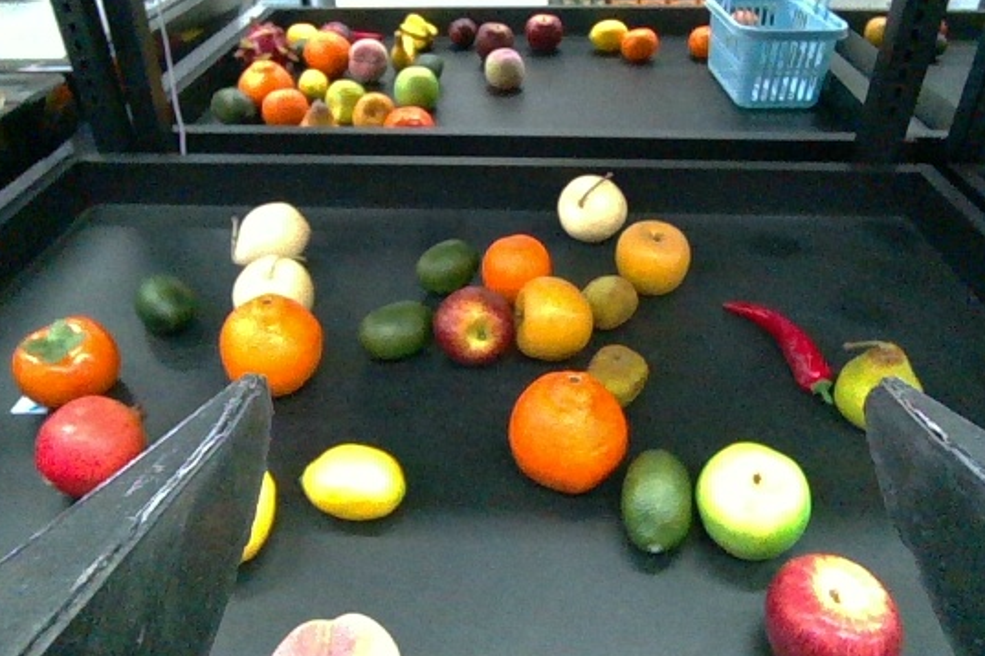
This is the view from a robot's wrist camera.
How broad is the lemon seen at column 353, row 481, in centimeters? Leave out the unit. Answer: 5.9
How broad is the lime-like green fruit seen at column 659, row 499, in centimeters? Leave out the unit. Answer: 5.6
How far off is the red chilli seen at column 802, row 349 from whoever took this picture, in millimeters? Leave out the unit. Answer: 734
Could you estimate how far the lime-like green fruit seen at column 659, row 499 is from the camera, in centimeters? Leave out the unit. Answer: 54.9
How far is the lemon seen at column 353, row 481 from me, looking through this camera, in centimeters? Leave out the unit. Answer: 57.4
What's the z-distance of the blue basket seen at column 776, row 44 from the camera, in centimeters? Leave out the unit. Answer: 133.4
